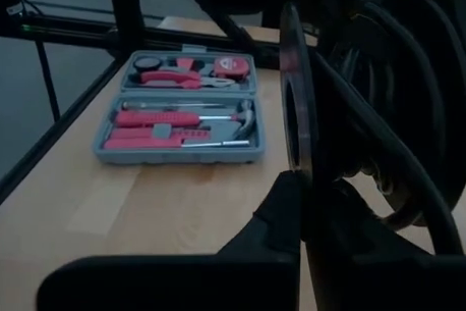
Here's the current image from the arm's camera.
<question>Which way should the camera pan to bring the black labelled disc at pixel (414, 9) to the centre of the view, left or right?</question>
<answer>right</answer>
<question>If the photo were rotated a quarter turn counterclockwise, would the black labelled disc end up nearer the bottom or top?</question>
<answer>top</answer>
